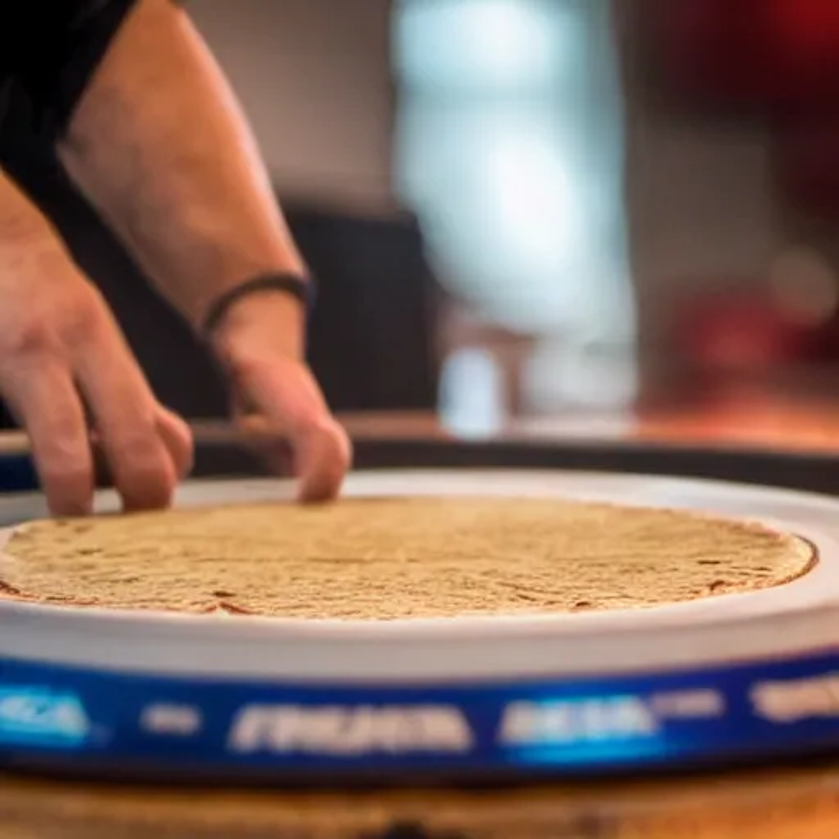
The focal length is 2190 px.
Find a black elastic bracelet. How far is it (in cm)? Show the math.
Pixel: (256, 287)
Endpoints: (205, 315), (312, 279)
Size in pixels = √((312 − 205)² + (315 − 279)²) = 113 px
Physical size ≈ 6.5 cm
Depth = focal length × physical size / size in pixels = 2190 × 6.5 / 113 = 126.0 cm
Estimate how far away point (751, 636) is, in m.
0.760
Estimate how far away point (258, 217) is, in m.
1.292
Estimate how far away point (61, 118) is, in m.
1.272
